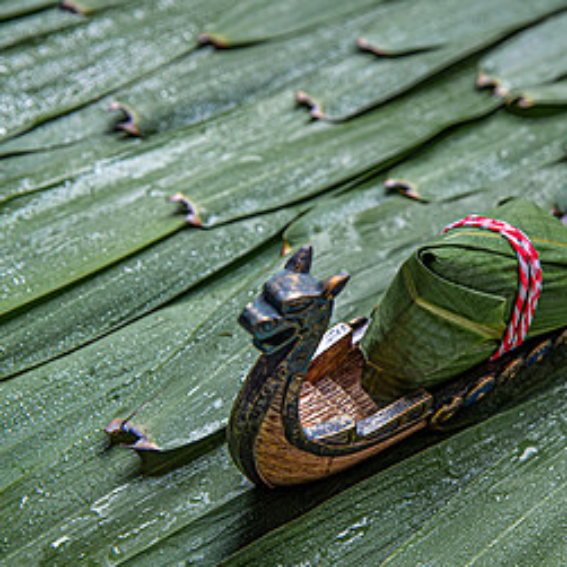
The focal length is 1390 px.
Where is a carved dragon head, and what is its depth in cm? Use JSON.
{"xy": [292, 306], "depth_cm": 36.0}
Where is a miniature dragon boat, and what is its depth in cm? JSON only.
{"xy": [330, 364], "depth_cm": 42.3}
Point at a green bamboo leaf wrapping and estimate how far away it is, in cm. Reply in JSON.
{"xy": [477, 299], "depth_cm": 40.7}
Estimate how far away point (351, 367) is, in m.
0.43
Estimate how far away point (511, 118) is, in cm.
55.1
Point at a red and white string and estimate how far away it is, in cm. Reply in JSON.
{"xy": [522, 278], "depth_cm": 41.7}
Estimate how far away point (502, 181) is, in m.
0.52
